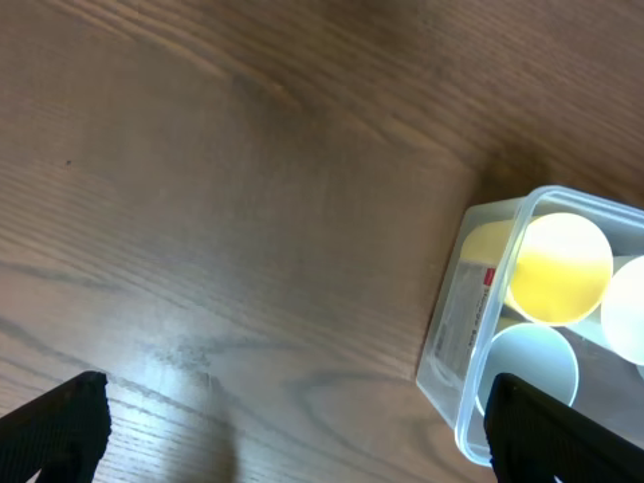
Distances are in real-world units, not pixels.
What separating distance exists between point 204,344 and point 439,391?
0.18 metres

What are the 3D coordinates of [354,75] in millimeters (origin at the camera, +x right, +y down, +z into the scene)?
(26, -134, 354)

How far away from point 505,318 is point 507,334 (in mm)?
12

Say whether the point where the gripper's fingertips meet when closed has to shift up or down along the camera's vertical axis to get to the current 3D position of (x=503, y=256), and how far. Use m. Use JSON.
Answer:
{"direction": "up", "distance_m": 0.024}

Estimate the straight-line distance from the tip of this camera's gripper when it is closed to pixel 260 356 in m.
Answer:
0.27

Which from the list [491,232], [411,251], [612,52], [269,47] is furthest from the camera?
[612,52]

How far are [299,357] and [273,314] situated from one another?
4.3cm

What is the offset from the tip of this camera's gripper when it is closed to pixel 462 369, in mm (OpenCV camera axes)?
(101, 52, 204)

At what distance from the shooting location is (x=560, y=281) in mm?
306

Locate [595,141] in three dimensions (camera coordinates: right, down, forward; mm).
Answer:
(241, -89, 401)

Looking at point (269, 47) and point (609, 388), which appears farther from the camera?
point (609, 388)

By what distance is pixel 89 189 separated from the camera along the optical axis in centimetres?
31.8

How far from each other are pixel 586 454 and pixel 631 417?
18.20 inches

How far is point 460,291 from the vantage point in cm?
33.8

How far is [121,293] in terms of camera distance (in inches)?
12.88

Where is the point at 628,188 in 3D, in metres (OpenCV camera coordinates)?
(0.277, -0.048, 0.411)

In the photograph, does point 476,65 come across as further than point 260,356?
Yes

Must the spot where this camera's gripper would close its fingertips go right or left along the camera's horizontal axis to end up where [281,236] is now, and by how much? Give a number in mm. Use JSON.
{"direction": "left", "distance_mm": 26}

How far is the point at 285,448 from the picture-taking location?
36.1 centimetres

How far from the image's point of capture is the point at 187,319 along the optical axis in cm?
33.9

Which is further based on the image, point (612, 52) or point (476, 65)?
point (612, 52)

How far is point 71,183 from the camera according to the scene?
0.32 meters

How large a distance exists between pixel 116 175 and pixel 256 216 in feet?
0.37

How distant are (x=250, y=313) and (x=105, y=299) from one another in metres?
0.11

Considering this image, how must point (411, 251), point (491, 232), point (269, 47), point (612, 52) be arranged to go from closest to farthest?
point (491, 232), point (269, 47), point (411, 251), point (612, 52)

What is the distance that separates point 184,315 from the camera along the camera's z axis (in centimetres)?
33.8

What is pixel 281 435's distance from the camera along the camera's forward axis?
0.36 metres
